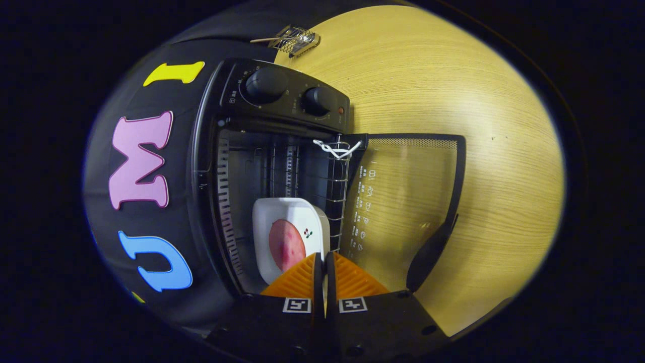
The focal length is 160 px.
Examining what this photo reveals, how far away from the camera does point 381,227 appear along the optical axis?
0.689ft

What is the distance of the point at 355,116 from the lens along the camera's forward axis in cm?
22.1

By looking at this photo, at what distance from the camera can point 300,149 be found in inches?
9.75

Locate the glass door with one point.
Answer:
[403,201]

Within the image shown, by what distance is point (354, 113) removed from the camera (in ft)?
0.727

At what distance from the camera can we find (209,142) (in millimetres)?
92

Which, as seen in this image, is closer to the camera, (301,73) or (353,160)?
(301,73)

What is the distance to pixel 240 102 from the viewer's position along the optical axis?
0.320 feet

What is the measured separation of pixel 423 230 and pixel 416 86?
21.1 centimetres

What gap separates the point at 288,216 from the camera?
0.651 feet

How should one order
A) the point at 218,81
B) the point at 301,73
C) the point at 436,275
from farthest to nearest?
1. the point at 436,275
2. the point at 301,73
3. the point at 218,81

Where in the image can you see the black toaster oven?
(262, 166)

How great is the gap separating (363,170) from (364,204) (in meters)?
0.053

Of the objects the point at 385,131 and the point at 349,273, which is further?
the point at 385,131

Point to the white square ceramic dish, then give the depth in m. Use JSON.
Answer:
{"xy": [289, 236], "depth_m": 0.198}

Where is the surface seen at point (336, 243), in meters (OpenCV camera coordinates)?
(0.013, 0.085, 0.212)

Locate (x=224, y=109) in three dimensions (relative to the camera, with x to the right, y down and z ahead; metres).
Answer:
(-0.075, -0.067, 0.091)

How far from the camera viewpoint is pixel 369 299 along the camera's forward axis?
6.2cm

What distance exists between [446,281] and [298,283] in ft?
0.696

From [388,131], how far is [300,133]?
0.377 feet
